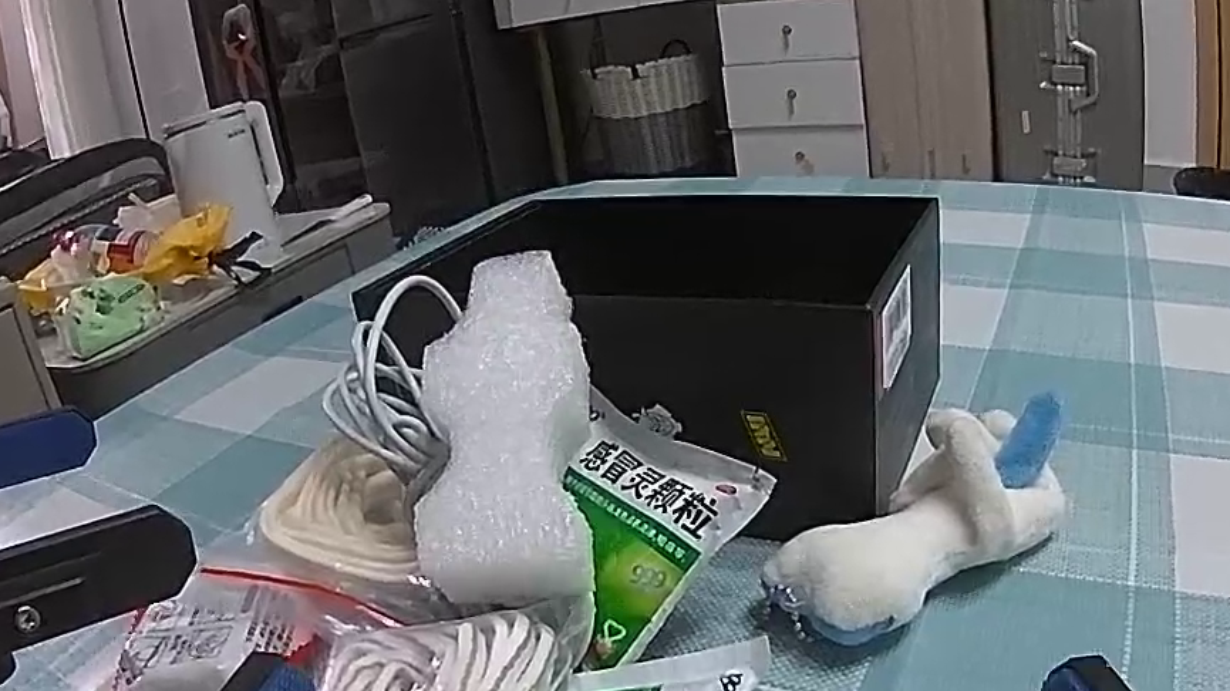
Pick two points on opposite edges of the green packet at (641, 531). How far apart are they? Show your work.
True size: about 5.5 cm
Opposite edges: (591, 643), (682, 443)
Size in the image = sqrt((682 - 591)^2 + (643 - 443)^2) = 220 px
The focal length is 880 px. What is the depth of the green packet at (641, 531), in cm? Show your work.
Distance from the camera = focal length * true size / size in the image = 880 * 5.5 / 220 = 22.0 cm
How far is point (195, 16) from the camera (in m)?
2.671
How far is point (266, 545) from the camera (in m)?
0.225
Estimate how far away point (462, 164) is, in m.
2.431
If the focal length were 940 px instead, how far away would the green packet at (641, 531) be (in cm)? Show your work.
Distance from the camera = focal length * true size / size in the image = 940 * 5.5 / 220 = 23.5 cm
